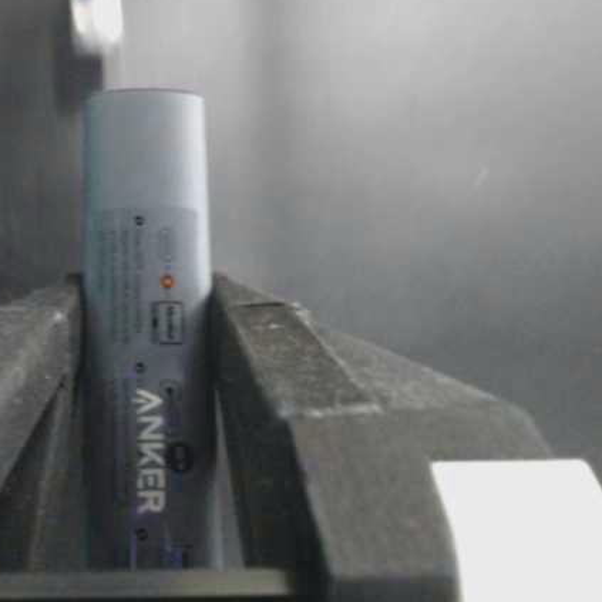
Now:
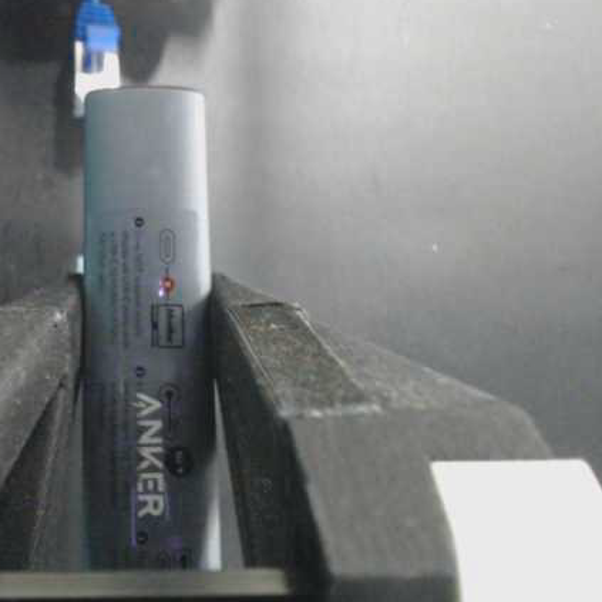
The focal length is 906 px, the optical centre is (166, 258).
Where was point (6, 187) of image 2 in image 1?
[6, 138]
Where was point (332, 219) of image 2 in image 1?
[364, 155]
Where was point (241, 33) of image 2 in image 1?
out of view
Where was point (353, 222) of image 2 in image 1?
[387, 157]
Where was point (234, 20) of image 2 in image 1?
out of view
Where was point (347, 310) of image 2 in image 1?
[385, 255]
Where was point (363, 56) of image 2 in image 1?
out of view
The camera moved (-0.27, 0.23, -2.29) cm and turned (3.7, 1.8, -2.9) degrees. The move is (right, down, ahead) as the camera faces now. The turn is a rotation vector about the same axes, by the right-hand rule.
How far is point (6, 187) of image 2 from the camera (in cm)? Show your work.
In image 1: (6, 138)
Lens distortion: small
Without the rotation = (6, 138) rotated by (-3.7, -1.8, 2.9) degrees = (-18, 188)
Shift in x = -18 − 6 = -24 px
Pixels from centre = -18 − 166 = -184 px
Depth = (focal length × move right − pixels from centre × move ahead) / shift = (906 × (-0.27) − (-184) × (-2.29)) / (-24) = (-244.62 − 421.36) / (-24) = -665.98 / (-24) = 27.7 cm
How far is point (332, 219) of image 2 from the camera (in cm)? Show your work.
In image 1: (364, 155)
Lens distortion: small
Without the rotation = (364, 155) rotated by (-3.7, -1.8, 2.9) degrees = (337, 224)
Shift in x = 337 − 332 = 5 px, too small to triangulate
Depth by eye ≈ 28.9 cm
